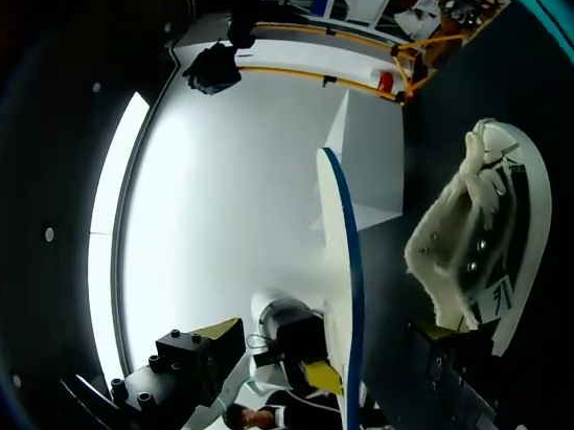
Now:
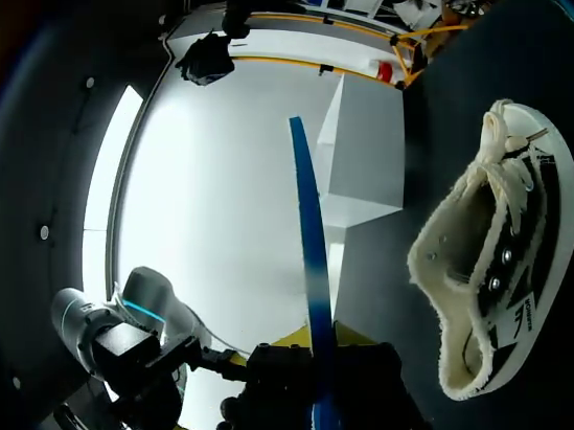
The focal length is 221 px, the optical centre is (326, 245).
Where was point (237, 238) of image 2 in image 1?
[244, 244]
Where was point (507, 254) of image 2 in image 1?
[482, 244]
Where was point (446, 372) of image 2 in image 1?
hidden
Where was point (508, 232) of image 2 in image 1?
[482, 227]
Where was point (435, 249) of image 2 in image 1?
[427, 244]
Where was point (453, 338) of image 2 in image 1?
[446, 321]
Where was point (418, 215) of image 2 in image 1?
[415, 215]
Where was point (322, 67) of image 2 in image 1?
[325, 78]
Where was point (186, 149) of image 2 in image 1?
[193, 156]
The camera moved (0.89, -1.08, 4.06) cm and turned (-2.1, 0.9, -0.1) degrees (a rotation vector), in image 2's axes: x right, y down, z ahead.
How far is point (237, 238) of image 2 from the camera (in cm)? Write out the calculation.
Same point in image 1: (244, 244)
Lens distortion: small
With the camera's turn undone = (244, 244) rotated by (2.1, -0.9, 0.1) degrees = (240, 236)
Disparity in x = 240 - 237 = 3 px, too small to triangulate
Estimated depth ~ 153.0 cm
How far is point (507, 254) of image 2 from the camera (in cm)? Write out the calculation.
Same point in image 1: (482, 244)
Lens distortion: too large to triangulate
Estimated depth ~ 9.6 cm
